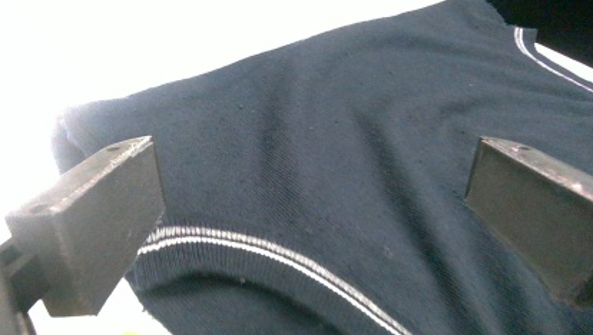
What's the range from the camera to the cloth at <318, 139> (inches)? roughly 9.0 in
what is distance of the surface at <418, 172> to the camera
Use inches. roughly 8.8 in
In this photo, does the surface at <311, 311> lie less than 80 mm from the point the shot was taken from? no
